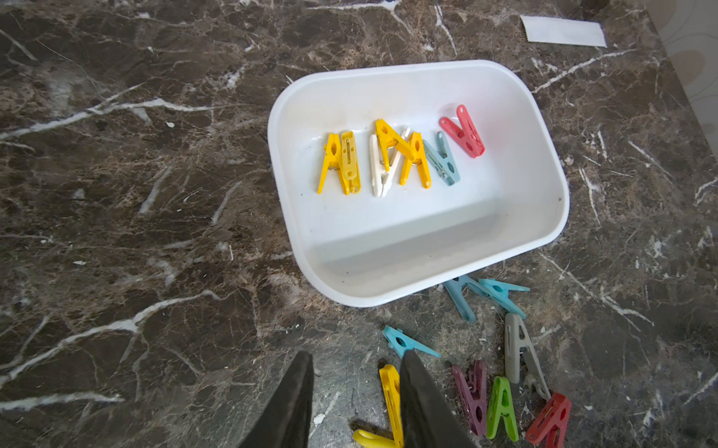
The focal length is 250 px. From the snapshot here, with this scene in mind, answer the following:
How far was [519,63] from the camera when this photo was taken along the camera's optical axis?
1.100 ft

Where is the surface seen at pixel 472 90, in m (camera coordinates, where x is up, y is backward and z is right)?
(0.125, -0.251, 0.117)

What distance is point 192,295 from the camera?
0.647 feet

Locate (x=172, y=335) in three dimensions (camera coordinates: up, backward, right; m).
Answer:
(-0.079, -0.189, -0.138)

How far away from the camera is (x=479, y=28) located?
13.00 inches

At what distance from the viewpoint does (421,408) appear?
0.226 feet

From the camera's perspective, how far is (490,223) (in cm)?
27.0

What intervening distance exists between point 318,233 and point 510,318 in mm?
205

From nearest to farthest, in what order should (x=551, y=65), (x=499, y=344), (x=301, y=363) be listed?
(x=301, y=363) → (x=499, y=344) → (x=551, y=65)

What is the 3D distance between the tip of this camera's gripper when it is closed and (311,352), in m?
0.129

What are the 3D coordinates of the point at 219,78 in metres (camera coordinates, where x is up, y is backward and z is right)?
(0.128, -0.236, -0.127)

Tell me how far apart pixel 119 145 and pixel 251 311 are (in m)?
0.167

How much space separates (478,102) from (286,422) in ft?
0.970

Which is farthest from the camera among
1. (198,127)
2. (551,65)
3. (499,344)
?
(551,65)

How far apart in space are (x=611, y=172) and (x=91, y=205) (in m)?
0.567

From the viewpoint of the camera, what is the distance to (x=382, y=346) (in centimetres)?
22.3

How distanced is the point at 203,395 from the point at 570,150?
0.465 m

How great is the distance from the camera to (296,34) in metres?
0.264

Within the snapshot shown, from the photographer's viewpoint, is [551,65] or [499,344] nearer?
[499,344]

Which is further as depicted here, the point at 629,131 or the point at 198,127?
the point at 629,131

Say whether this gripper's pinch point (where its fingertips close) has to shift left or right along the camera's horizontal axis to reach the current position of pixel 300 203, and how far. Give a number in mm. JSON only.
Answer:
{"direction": "left", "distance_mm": 50}

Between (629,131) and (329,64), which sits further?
(629,131)

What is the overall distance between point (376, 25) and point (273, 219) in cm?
24.3

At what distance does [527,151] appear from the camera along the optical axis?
0.807 ft

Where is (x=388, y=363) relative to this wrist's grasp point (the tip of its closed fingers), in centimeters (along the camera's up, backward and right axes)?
(-6.5, -12.7, 2.9)

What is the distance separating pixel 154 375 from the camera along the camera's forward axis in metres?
0.182

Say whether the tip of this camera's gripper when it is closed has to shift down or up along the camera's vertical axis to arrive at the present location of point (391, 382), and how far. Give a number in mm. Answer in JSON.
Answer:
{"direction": "down", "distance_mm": 71}
